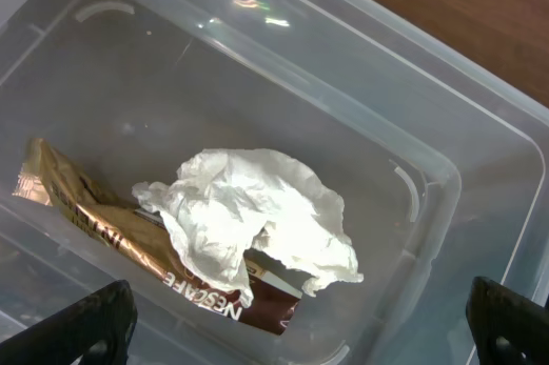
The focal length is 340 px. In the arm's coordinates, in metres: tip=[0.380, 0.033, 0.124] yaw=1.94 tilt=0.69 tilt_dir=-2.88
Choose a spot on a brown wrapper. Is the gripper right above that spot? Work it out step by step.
Brown wrapper: at (56, 185)
Spot straight below the gripper: (285, 275)
Gap right in the picture ≈ -0.128 m
Gap up in the picture ≈ 0.046 m
Picture right, in the arm's axes = (cos(yaw), sin(yaw)) = (cos(1.94), sin(1.94)) = (-0.361, 0.933)
Picture up, in the arm's axes = (-sin(yaw), cos(yaw)) = (-0.933, -0.361)
Move = gap right · picture right + gap up · picture up = -0.128 · (-0.361, 0.933) + 0.046 · (-0.933, -0.361) = (0.003, -0.136) m
Goal = tip + move = (0.380, 0.033) + (0.003, -0.136) = (0.383, -0.103) m
Length of the move = √(0.003² + (-0.136)²) = 0.136 m
Lined up (within 0.02 m)? 0.136 ≥ 0.02, so no
